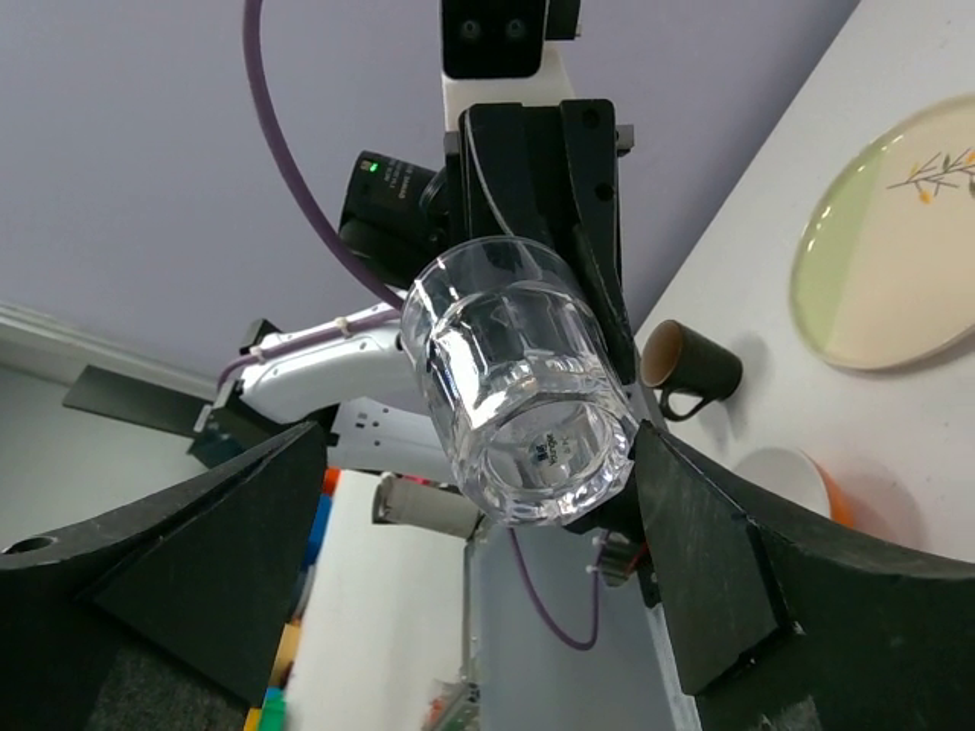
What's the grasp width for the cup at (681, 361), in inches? That'd be about 3.4 inches.
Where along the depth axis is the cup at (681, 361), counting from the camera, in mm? Its depth is about 545 millimetres.
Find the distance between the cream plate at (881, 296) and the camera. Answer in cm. Estimated at 44.3 centimetres.
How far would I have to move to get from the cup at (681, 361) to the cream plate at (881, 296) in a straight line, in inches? Just about 6.5 inches.
